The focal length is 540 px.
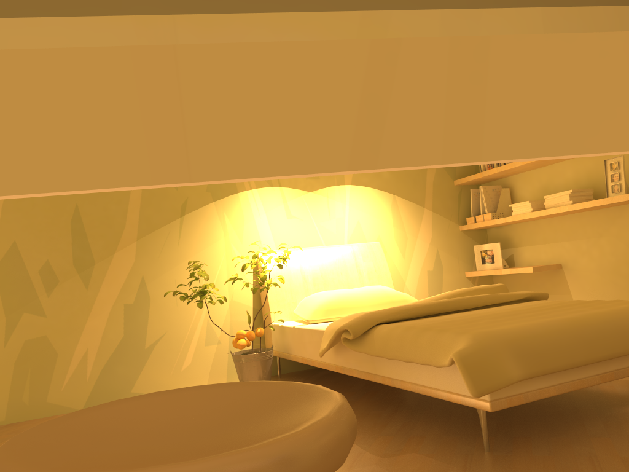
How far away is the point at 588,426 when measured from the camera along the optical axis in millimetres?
2077

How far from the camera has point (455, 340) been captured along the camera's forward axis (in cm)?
190

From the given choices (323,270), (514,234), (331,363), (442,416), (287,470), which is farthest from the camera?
(514,234)

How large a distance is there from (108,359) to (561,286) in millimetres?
3298

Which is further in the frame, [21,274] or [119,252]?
[119,252]

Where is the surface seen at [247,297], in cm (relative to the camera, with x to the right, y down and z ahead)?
(-48, 44, 388)

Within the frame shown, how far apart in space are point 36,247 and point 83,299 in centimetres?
43

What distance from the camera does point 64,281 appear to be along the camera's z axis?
3406mm

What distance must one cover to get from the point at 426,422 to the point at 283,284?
1704 millimetres

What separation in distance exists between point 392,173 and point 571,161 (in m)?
1.34

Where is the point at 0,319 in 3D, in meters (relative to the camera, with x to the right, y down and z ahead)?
(-1.87, 0.50, 3.24)

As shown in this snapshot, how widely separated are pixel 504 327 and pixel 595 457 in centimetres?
49

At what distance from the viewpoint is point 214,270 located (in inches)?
150

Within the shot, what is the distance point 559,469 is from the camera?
1.69 meters

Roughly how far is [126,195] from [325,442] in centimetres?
343

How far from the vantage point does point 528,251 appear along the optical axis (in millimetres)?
4438

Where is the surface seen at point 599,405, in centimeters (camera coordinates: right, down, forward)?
(122, 73, 233)

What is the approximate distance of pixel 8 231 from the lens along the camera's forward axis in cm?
331

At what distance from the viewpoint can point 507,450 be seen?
1905 millimetres

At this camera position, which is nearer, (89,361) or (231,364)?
(89,361)

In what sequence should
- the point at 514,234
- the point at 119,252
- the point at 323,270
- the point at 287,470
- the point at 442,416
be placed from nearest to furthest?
the point at 287,470
the point at 442,416
the point at 119,252
the point at 323,270
the point at 514,234

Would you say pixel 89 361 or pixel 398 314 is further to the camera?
pixel 89 361

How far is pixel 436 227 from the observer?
4.63 m
